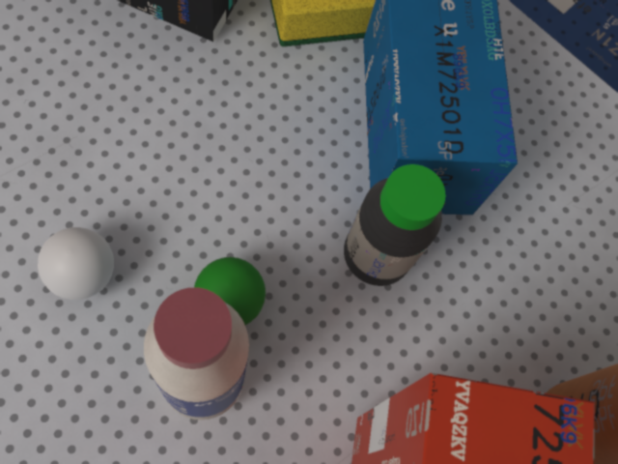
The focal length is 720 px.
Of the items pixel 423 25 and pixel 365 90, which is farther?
pixel 365 90

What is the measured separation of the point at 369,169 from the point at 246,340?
0.579 ft

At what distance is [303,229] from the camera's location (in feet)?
1.43

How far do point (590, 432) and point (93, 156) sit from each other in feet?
1.04

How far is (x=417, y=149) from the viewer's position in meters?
0.38

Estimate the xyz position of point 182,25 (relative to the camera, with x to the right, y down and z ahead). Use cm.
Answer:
(-8.4, -13.6, 47.3)

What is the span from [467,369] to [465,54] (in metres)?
0.18

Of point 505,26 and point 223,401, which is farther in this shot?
point 505,26

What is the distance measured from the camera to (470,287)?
436 mm

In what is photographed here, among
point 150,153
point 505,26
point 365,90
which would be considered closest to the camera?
point 150,153

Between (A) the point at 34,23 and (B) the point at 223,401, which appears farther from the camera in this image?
(A) the point at 34,23

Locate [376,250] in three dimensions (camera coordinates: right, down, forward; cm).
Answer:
(3.6, 1.0, 38.1)

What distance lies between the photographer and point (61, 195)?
427 millimetres

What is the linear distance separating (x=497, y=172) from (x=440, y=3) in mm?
105

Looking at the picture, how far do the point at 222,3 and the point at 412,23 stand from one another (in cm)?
12.8

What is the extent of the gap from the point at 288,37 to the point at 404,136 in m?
0.14

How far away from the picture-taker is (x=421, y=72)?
395 millimetres

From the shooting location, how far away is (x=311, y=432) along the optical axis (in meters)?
0.40

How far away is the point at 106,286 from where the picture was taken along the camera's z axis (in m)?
0.41

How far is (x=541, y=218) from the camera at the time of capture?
45.7 cm

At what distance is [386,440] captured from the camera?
311mm

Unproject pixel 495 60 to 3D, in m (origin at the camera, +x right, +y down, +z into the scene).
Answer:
(0.105, -0.096, 0.403)

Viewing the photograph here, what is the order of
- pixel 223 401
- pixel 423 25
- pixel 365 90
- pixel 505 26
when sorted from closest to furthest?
1. pixel 223 401
2. pixel 423 25
3. pixel 365 90
4. pixel 505 26
